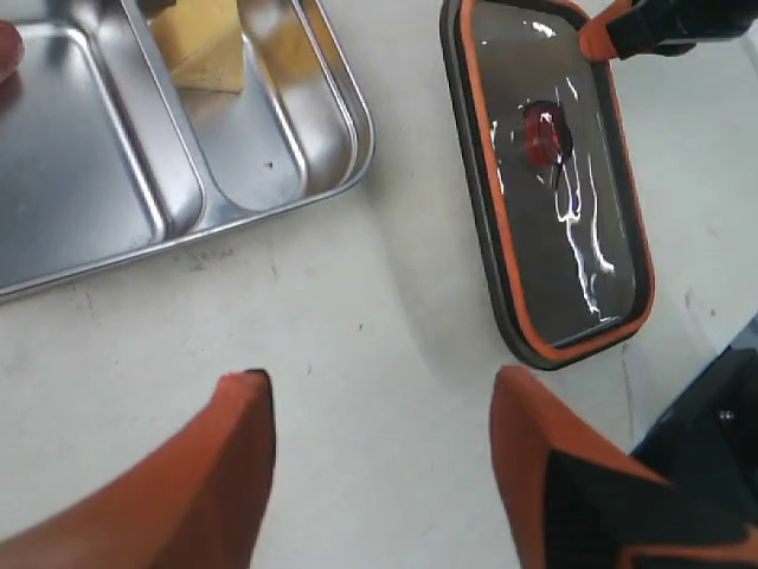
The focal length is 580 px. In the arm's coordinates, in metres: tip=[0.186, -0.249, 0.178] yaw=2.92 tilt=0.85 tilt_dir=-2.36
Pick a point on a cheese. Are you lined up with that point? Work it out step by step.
Cheese: pixel (198, 32)
Spot straight below the gripper: (173, 436)
Offset right in the picture ≈ -0.019 m (measured in the arm's xy plane; from this camera angle, the point appears right of the landing spot)
Offset up in the picture ≈ 0.182 m
Picture right, in the arm's axes = (cos(yaw), sin(yaw)) = (cos(2.92), sin(2.92)) = (-0.976, 0.220)
Picture up, in the arm's axes = (-sin(yaw), cos(yaw)) = (-0.220, -0.976)
Move = offset right × picture right + offset up × picture up = -0.019 × (-0.976, 0.220) + 0.182 × (-0.220, -0.976) = (-0.021, -0.182) m
New position = tip + move = (0.186, -0.249) + (-0.021, -0.182) = (0.165, -0.431) m
Distance to move = √((-0.021)² + (-0.182)²) = 0.183 m
Lined up (within 0.02 m)? 0.183 ≥ 0.02, so no
